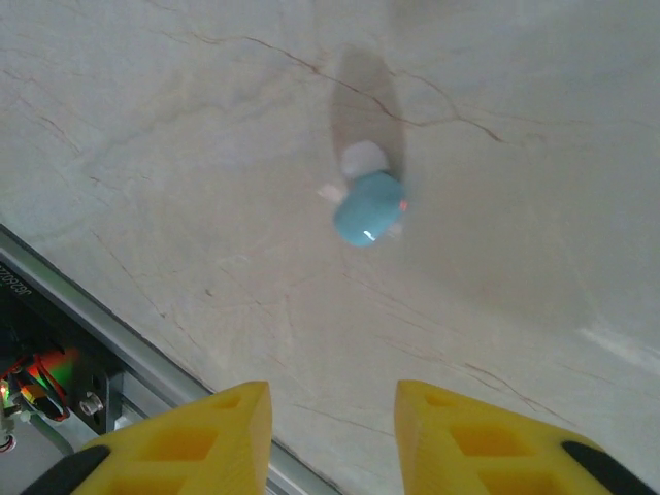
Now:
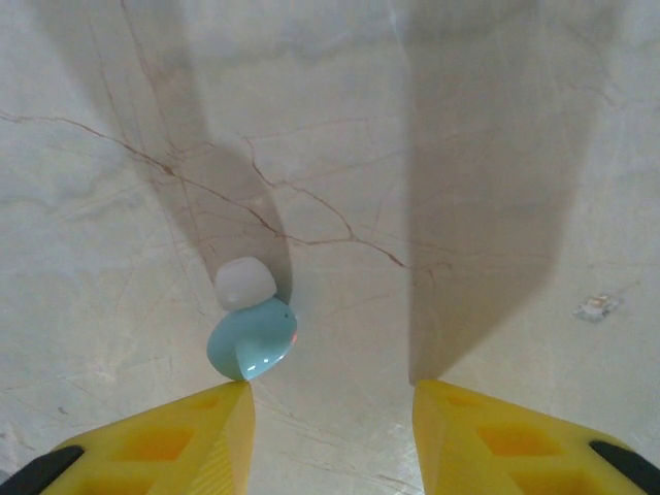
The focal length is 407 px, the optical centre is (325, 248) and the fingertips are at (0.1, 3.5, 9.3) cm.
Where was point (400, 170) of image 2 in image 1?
[500, 50]
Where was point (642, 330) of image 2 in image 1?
out of view
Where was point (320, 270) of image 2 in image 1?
[427, 149]
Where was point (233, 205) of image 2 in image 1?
[361, 95]
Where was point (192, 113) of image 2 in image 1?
[338, 21]
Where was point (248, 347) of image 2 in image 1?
[361, 207]
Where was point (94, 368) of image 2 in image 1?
[237, 252]
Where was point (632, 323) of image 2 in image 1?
out of view
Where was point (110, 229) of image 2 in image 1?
[266, 125]
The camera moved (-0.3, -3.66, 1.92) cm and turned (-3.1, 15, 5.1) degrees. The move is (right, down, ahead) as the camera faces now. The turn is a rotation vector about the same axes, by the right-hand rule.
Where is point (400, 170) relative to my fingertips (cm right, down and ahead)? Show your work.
In image 1: (500, 50)
Lens distortion: small
Without the rotation = (500, 50) rotated by (3.1, -15, -5.1) degrees = (369, 27)
Shift in y = 27 - 170 = -143 px
Pixels from centre = 27 - 248 = -221 px
Depth = (focal length * move down - pixels from centre * move ahead) / shift = (407 * (-3.66) - (-221) * 1.92) / (-143) = (-1489.62 - (-424.32)) / (-143) = -1065.3 / (-143) = 7.4 cm
Right of the camera = (x - centre x) * depth / focal length = (400 - 325) * 7.4 / 407 = 1.4 cm
Down from the camera = (y - centre y) * depth / focal length = (170 - 248) * 7.4 / 407 = -1.4 cm
Offset = (right, down, depth) - fingertips = (1.4, -1.4, 7.4) - (0.1, 3.5, 9.3) = (1.3, -4.9, -1.9) cm
If I closed now, would that point be between the fingertips? no
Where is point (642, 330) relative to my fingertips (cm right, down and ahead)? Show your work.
In image 1: out of view, so can't triangulate
Depth ~ 7.6 cm
Right of the camera = (x - centre x) * depth / focal length = (642 - 325) * 7.6 / 407 = 5.9 cm
Down from the camera = (y - centre y) * depth / focal length = (330 - 248) * 7.6 / 407 = 1.5 cm
Offset = (right, down, depth) - fingertips = (5.9, 1.5, 7.6) - (0.1, 3.5, 9.3) = (5.8, -2.0, -1.7) cm
If I closed now, would that point be between the fingertips? no
